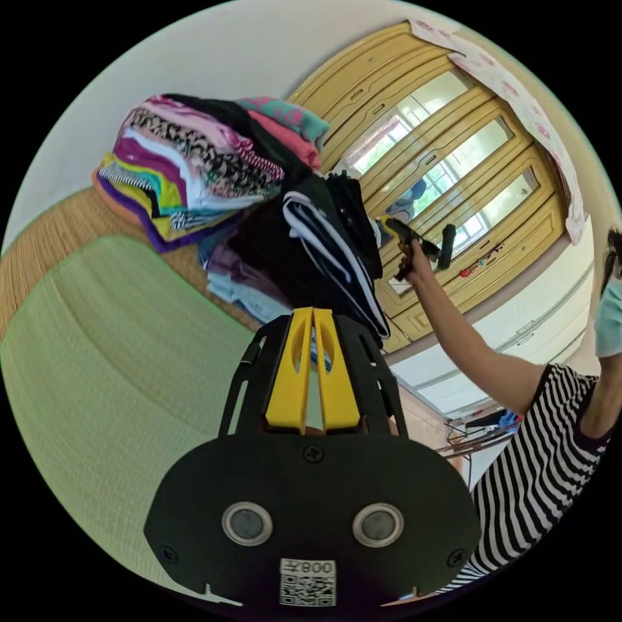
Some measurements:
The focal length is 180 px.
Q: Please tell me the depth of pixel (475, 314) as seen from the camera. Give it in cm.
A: approx. 109 centimeters
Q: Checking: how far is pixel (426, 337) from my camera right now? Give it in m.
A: approx. 1.37 meters
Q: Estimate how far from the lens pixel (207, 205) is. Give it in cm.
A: approx. 24 centimeters
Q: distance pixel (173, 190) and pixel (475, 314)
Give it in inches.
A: approx. 69 inches
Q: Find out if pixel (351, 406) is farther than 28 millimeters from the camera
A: yes
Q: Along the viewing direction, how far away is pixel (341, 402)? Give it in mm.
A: approx. 68 millimeters
